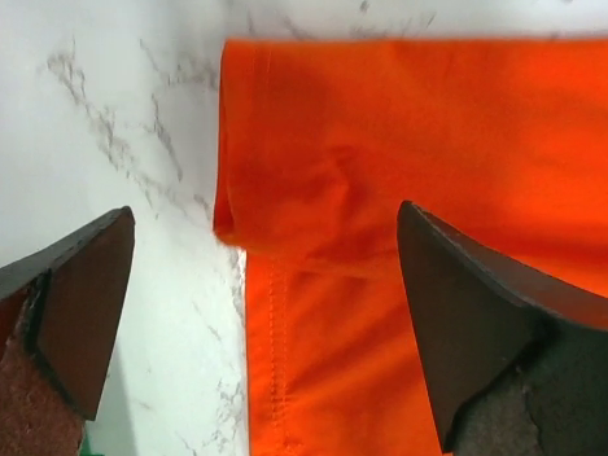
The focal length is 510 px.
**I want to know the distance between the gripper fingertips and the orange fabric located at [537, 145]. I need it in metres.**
0.123

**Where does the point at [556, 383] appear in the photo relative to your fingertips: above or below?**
below

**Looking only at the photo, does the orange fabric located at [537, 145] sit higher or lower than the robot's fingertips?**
higher

